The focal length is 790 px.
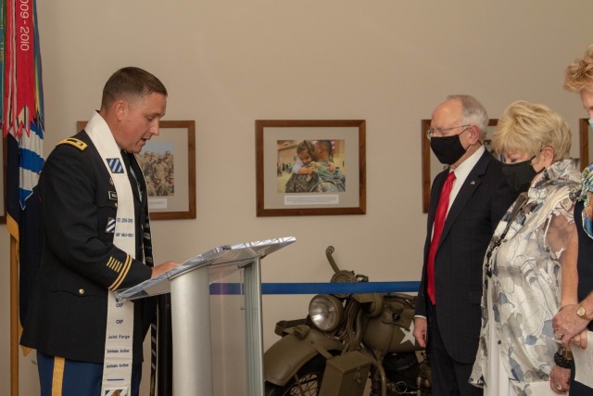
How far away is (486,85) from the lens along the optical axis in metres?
5.61

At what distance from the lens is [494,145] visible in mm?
3059

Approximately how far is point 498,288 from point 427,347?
740 millimetres

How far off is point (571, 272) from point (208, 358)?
1.14 metres

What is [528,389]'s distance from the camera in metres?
2.67

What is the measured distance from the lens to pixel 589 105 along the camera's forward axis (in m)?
2.24

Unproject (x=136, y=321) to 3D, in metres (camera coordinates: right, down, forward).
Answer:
(-0.58, 0.45, 2.88)

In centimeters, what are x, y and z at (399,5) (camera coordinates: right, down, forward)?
(71, -133, 548)

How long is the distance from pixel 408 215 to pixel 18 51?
9.08ft

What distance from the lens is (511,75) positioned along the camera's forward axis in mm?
5637

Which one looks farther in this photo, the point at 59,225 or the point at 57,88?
the point at 57,88

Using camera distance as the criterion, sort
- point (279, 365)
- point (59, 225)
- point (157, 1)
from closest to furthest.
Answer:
point (59, 225) → point (279, 365) → point (157, 1)

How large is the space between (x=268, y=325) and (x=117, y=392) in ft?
8.53

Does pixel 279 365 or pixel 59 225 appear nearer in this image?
pixel 59 225

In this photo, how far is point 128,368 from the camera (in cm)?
284

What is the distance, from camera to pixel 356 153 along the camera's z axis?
541cm

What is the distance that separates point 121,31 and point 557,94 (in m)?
3.07

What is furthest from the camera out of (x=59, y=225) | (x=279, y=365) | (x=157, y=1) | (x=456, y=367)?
(x=157, y=1)

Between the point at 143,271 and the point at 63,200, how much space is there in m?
0.35

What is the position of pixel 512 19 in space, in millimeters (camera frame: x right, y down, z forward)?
(1540, -1273, 5641)

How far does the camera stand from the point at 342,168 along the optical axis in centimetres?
539

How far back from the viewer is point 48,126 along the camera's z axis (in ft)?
16.5
